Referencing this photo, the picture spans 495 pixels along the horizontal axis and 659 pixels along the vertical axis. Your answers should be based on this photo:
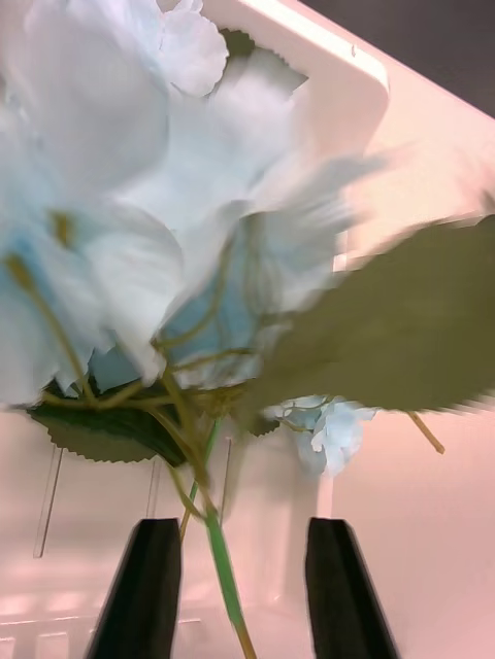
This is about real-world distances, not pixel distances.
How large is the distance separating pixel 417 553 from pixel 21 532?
0.315 m

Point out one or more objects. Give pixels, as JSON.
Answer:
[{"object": "hydrangea", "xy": [155, 207]}]

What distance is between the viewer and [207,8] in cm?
20.8

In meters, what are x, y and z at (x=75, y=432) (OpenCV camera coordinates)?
(-0.100, 0.061, 0.238)

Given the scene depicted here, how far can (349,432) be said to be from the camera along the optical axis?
10.32 inches

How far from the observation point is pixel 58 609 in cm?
22.4

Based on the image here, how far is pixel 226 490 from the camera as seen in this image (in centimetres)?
27.8

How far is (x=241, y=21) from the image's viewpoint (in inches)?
8.43

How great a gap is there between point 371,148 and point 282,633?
427 millimetres

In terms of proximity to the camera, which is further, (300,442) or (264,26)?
(300,442)

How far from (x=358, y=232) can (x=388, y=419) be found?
0.175 metres

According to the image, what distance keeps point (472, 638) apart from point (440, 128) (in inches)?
20.59

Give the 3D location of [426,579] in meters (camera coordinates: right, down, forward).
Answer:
(0.159, 0.220, 0.352)

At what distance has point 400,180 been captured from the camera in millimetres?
416

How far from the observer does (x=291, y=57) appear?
0.232 metres

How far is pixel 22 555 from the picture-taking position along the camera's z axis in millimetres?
222
